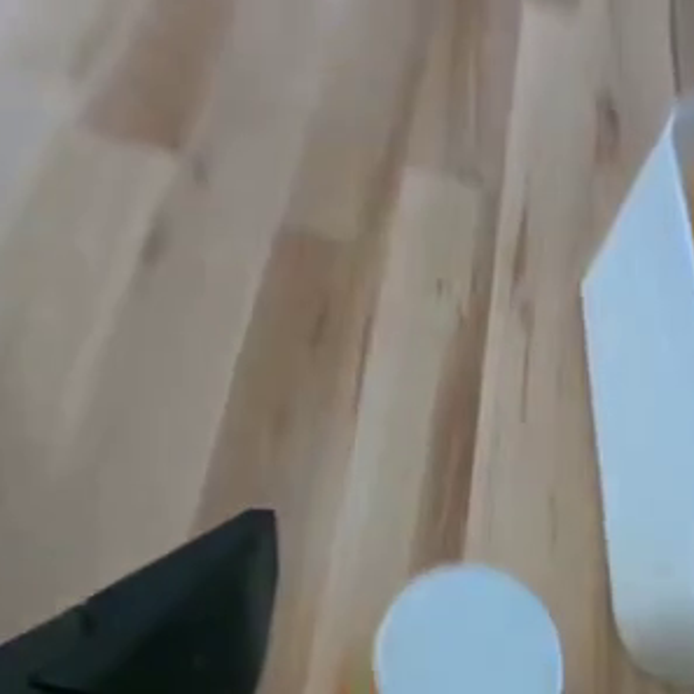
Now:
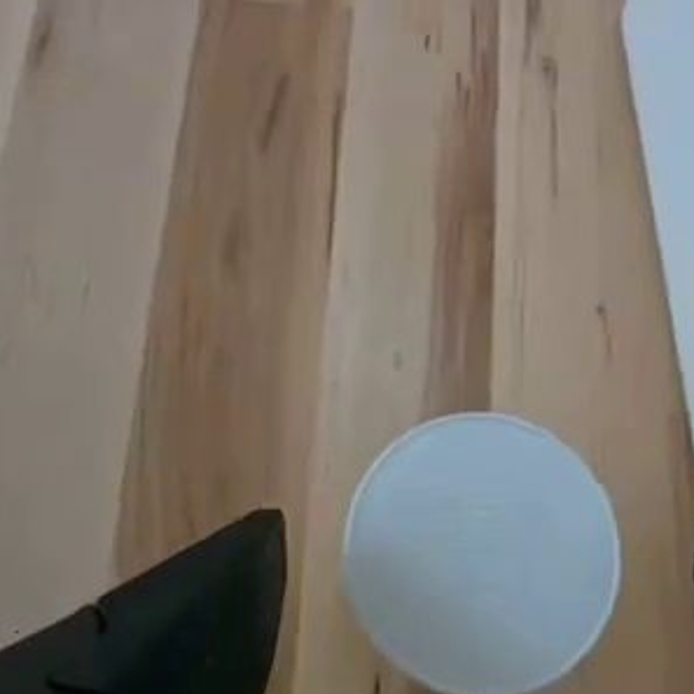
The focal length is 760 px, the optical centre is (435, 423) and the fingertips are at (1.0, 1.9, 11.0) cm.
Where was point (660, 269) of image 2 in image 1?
[596, 476]
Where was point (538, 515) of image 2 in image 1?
[511, 640]
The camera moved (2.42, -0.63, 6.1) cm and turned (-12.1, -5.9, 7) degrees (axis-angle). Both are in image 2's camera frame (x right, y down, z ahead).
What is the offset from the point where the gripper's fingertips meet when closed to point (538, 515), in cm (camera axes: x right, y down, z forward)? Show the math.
Same point in image 1: (511, 640)
Lens distortion: small
Corrected for the turn = (511, 640) rotated by (12.1, 5.9, -7) degrees = (603, 461)
Shift in x = 603 - 538 = 65 px
Pixels from centre = 603 - 435 = 168 px
Depth = (focal length * move right - pixels from centre * move ahead) / shift = (760 * 2.42 - 168 * 6.1) / 65 = (1839.2 - 1024.8) / 65 = 814.4 / 65 = 12.5 cm
Right of the camera = (x - centre x) * depth / focal length = (538 - 435) * 12.5 / 760 = 1.7 cm
Down from the camera = (y - centre y) * depth / focal length = (515 - 423) * 12.5 / 760 = 1.5 cm
From the fingertips = (right, down, depth) - fingertips = (1.7, 1.5, 12.5) - (1.0, 1.9, 11.0) = (0.7, -0.4, 1.5) cm
Between the fingers? no
